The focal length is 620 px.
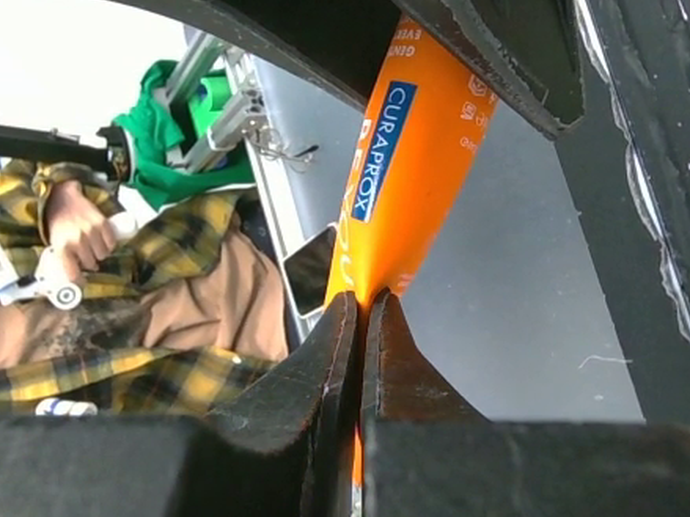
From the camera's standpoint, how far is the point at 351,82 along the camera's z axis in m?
0.146

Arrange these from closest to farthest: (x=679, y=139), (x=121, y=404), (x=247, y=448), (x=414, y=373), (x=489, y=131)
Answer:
(x=247, y=448) → (x=414, y=373) → (x=679, y=139) → (x=489, y=131) → (x=121, y=404)

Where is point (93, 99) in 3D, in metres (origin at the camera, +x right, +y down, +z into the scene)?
(-0.495, -0.314, 1.239)

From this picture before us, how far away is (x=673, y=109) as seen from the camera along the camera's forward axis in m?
0.335

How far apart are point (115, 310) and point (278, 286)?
0.825 feet

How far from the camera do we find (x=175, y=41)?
103.4 centimetres

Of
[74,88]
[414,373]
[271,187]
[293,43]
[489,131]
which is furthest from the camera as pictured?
[74,88]

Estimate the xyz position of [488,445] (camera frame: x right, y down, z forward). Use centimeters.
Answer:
(0.8, 1.0, 3.3)

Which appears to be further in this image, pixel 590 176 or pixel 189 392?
pixel 189 392

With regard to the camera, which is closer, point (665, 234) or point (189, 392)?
point (665, 234)

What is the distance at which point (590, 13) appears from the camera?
364mm

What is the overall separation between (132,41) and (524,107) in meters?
1.167

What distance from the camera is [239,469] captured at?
44 mm

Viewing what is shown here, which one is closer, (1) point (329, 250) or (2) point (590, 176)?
(2) point (590, 176)

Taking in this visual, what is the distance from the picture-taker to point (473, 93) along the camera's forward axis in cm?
13.2

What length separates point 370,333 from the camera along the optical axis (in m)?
0.113

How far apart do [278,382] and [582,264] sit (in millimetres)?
359

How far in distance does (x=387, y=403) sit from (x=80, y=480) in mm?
52

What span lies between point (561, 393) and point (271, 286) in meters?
0.641

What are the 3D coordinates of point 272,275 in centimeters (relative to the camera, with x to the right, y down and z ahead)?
(-11.6, 2.7, 102.1)

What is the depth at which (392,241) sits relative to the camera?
134 mm

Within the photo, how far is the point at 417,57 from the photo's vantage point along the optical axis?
13.1 cm

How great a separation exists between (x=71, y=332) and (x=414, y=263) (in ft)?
3.084
